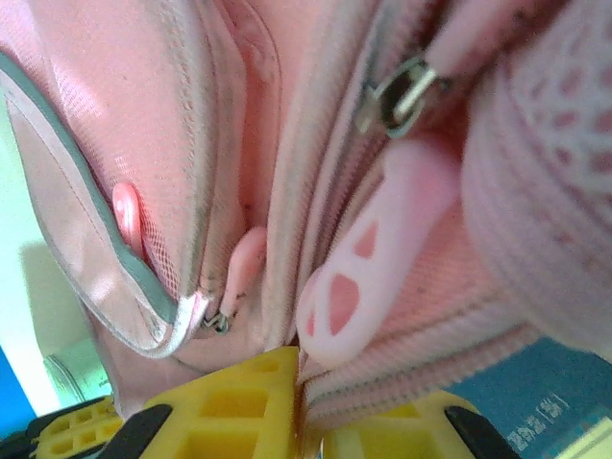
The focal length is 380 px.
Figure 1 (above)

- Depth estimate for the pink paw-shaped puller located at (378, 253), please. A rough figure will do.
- 0.05 m
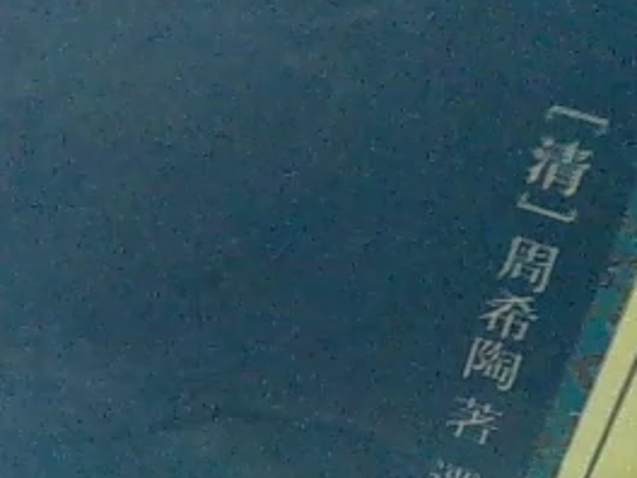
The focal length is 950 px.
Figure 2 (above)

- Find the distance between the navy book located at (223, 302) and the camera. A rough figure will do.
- 0.09 m
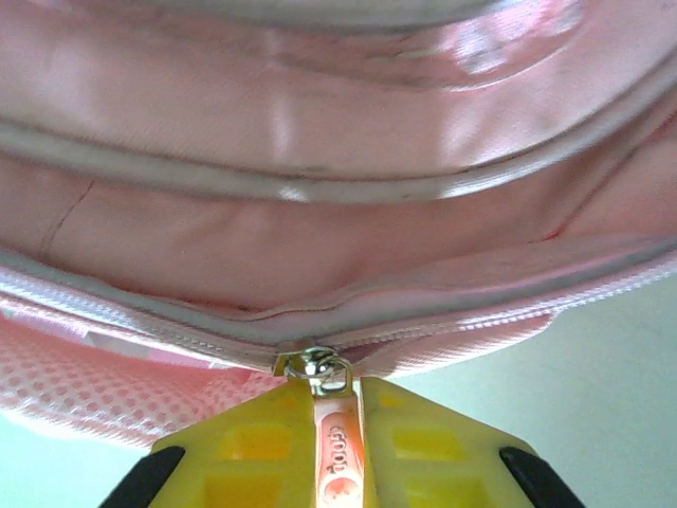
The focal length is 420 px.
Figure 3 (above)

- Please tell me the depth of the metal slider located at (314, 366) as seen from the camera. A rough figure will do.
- 0.09 m
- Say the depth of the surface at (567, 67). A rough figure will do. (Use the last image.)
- 0.13 m
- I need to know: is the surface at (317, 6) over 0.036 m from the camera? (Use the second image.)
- Yes
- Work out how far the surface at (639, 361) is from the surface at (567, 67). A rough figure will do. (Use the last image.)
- 0.10 m
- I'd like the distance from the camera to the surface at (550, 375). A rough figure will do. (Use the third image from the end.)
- 0.10 m
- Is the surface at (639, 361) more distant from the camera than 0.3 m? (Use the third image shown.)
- No
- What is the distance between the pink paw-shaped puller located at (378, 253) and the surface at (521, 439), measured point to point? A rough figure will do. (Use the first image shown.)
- 0.11 m
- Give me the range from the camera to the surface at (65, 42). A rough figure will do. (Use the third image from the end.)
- 0.12 m
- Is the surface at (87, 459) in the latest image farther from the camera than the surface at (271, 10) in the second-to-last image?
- Yes
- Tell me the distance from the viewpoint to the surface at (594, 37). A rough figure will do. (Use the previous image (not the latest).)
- 0.08 m
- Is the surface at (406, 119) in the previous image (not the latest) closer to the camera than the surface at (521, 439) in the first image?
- Yes
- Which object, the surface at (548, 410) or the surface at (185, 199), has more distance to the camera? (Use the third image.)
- The surface at (548, 410)
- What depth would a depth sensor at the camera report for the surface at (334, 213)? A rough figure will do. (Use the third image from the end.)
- 0.06 m
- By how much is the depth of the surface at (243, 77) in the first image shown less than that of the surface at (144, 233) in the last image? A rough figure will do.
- 0.04 m
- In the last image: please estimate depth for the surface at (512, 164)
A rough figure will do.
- 0.13 m
